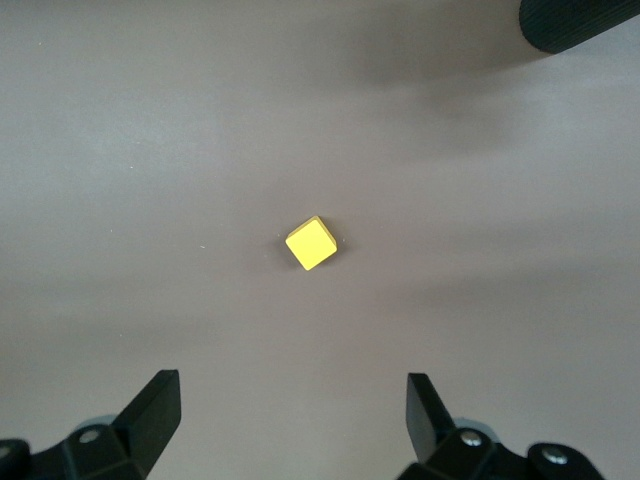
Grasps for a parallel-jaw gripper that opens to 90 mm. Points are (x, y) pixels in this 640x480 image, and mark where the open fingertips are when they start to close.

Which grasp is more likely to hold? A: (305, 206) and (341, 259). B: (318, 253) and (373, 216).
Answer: A

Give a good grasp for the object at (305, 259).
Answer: [[291, 255], [334, 224]]

